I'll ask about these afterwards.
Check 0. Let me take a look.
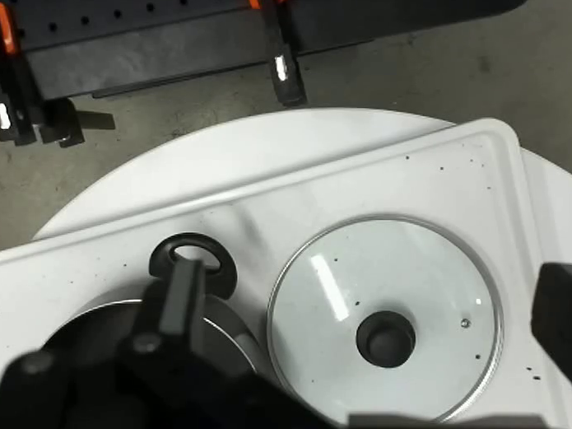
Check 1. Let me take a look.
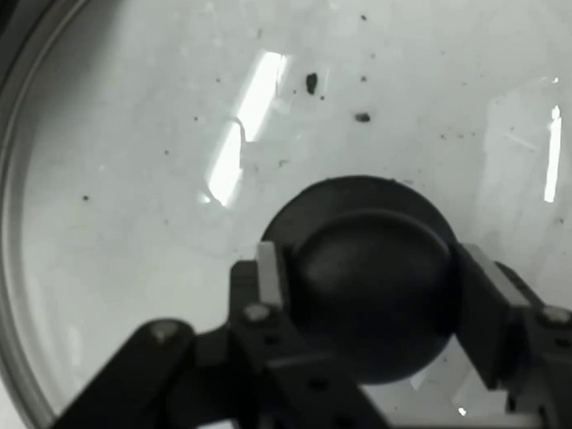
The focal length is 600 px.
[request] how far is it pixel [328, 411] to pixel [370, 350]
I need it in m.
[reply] 0.067
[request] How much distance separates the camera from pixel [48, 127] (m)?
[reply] 0.212
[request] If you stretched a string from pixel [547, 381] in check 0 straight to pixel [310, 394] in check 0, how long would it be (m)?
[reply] 0.253
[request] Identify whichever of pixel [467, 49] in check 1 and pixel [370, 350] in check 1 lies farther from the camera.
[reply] pixel [467, 49] in check 1
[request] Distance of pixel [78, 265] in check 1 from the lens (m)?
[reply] 0.219
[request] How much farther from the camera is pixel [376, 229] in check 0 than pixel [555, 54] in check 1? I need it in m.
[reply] 0.443
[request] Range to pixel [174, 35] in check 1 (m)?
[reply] 0.206
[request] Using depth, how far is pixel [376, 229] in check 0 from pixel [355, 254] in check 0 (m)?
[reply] 0.035
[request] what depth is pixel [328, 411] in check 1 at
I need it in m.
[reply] 0.091
